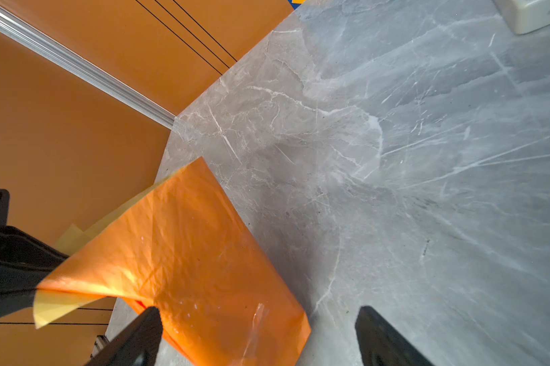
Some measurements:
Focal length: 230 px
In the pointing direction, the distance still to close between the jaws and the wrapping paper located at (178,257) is 53 millimetres.
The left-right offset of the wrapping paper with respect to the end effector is 54 millimetres to the left.
